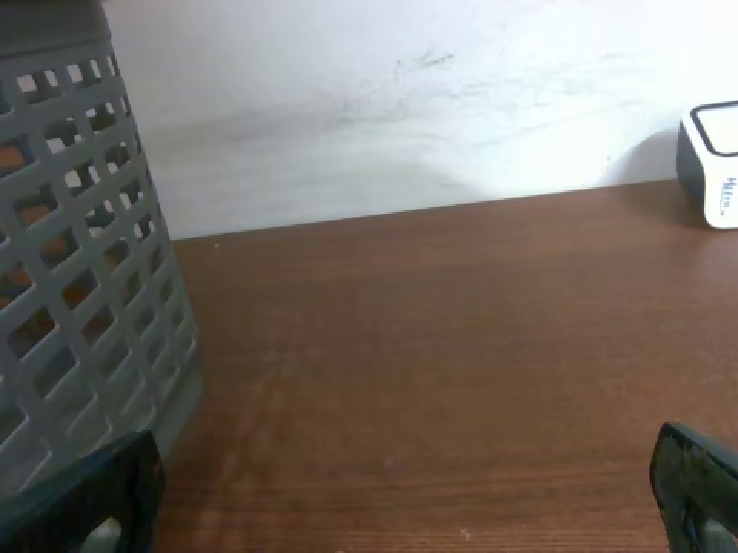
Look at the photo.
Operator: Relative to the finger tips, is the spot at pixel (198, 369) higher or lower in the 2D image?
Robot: Higher.
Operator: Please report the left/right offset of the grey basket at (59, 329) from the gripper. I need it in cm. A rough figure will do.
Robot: Left: 16cm.
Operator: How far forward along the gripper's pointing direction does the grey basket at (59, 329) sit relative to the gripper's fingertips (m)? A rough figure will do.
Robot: 0.13m.
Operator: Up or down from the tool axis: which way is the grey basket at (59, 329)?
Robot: Down.
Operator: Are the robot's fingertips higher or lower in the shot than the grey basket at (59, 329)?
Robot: Lower.
